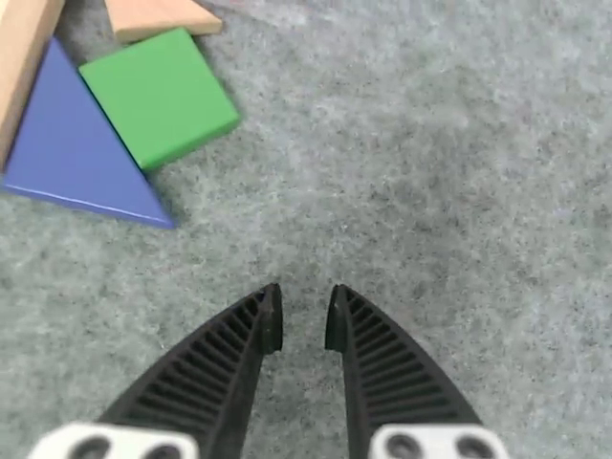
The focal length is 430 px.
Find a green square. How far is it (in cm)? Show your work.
Position in the image: (158, 96)
Edges: (130, 45), (195, 148)
Apparent size = sqrt((195 - 130)^2 + (148 - 45)^2) = 122 px
True size: about 3.8 cm
Distance = focal length * true size / apparent size = 430 * 3.8 / 122 = 13.4 cm
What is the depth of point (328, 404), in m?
0.142
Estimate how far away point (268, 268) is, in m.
0.146
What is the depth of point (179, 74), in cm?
13.8
